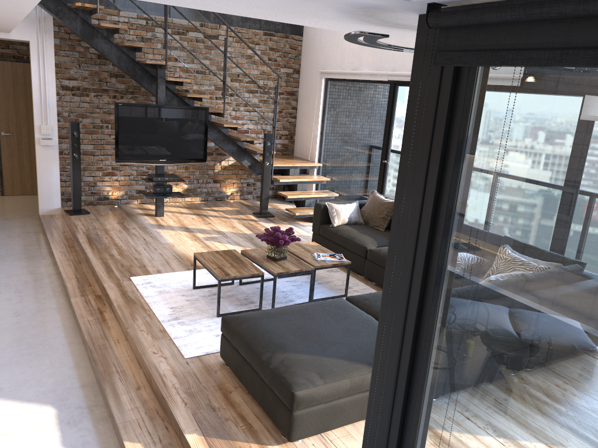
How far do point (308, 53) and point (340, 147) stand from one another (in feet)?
5.62

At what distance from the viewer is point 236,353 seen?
3.29 meters

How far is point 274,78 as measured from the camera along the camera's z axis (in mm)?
8290

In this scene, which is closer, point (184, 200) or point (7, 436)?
point (7, 436)

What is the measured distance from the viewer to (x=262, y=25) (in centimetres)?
795

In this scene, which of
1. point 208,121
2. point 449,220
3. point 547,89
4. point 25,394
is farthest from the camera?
point 208,121

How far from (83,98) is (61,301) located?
3.38 m

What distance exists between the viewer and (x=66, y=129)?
275 inches

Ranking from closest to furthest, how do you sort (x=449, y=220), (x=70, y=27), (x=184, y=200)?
(x=449, y=220) → (x=70, y=27) → (x=184, y=200)

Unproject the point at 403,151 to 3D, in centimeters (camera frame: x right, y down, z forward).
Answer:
(26, -20, 130)

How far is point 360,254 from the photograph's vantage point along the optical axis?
540 cm

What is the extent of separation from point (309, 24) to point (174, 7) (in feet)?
17.7

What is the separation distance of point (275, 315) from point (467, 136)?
2487 mm

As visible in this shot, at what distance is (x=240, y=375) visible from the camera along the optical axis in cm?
325

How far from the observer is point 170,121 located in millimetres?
6693

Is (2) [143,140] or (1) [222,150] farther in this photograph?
(1) [222,150]

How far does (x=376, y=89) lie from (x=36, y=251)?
471cm

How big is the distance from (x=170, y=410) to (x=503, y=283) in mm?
2424

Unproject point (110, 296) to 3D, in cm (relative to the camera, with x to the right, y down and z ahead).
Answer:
(-162, 56, 447)

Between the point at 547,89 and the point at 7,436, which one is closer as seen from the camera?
the point at 547,89

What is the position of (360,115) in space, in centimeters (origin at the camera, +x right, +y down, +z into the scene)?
(87, -165, 730)

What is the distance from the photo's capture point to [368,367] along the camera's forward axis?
9.75 feet

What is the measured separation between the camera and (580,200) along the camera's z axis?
0.96 metres
